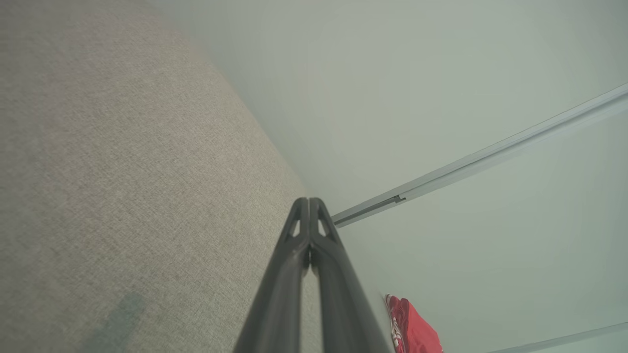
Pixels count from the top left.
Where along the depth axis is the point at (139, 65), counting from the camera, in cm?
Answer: Roughly 23.4 cm
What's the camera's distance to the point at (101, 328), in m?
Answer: Roughly 0.124 m
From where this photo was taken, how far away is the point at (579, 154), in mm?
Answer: Roughly 646 mm
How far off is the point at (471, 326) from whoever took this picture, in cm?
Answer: Roughly 102.4 cm
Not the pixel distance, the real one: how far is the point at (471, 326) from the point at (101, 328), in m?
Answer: Roughly 1.322 m
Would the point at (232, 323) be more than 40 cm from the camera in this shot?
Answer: Nope
